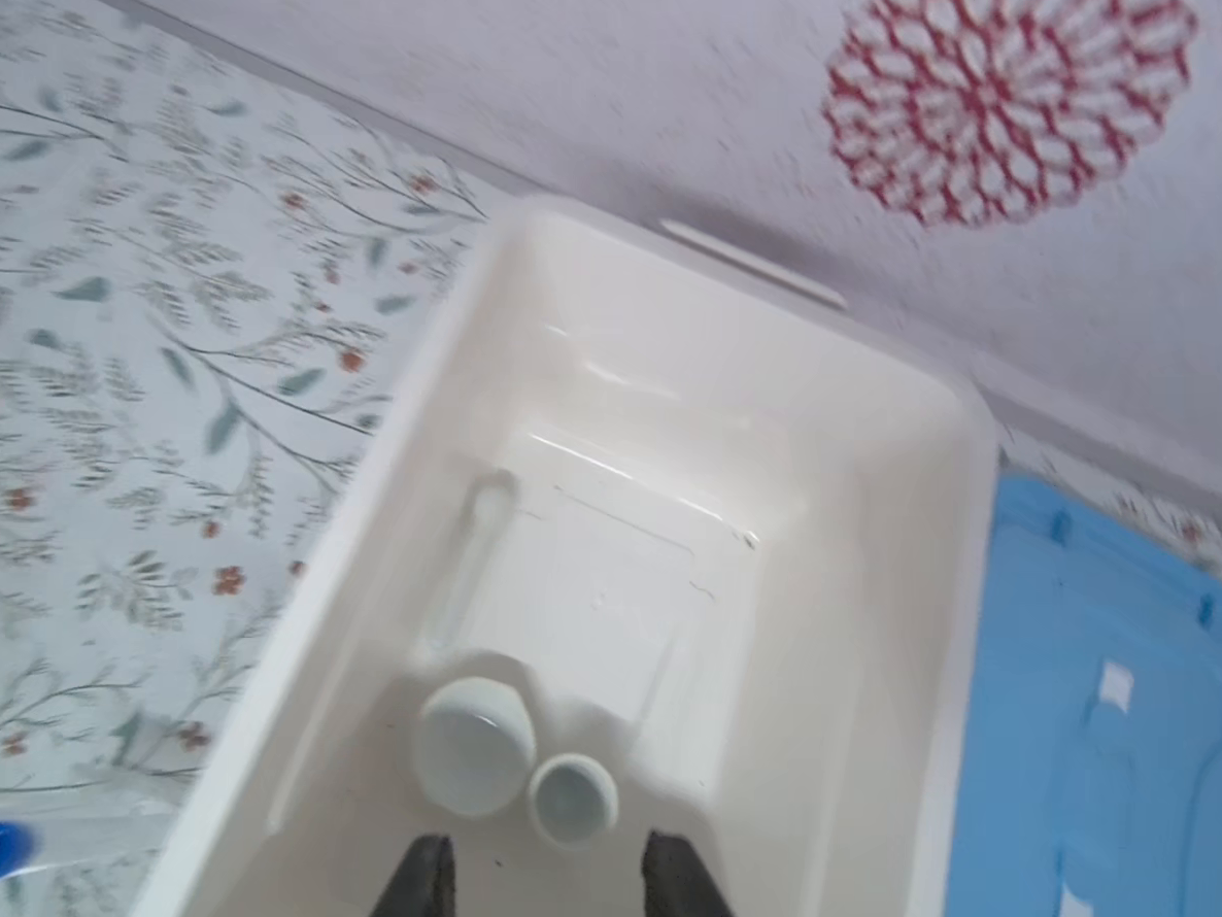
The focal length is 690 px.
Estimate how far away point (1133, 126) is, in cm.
36.9
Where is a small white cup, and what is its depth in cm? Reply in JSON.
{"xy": [471, 736], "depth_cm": 37.2}
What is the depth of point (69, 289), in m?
0.447
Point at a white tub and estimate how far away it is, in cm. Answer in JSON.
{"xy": [725, 589], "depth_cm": 43.5}
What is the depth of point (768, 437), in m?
0.371
